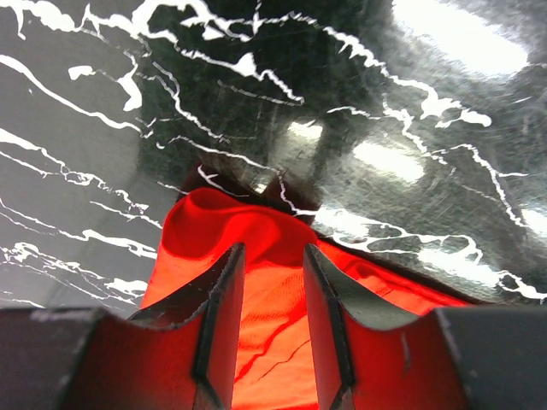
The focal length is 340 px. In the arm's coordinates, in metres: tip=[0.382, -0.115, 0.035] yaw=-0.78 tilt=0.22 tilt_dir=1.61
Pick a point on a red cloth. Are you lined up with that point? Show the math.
Red cloth: pixel (208, 221)
Where the gripper would land: (276, 237)
Offset right in the image: about -0.031 m
Offset up in the image: about 0.006 m
Image right, in the arm's axes = (cos(yaw), sin(yaw)) = (cos(-0.78), sin(-0.78)) = (0.711, -0.703)
Image up, in the arm's axes = (-sin(yaw), cos(yaw)) = (0.703, 0.711)
Move = offset right * image right + offset up * image up = -0.031 * (0.711, -0.703) + 0.006 * (0.703, 0.711) = (-0.018, 0.026) m
New position = tip + move = (0.382, -0.115) + (-0.018, 0.026) = (0.364, -0.089) m
Distance to move = sqrt((-0.018)^2 + 0.026^2) = 0.032 m
Lined up (within 0.02 m)? 0.032 >= 0.02, so no
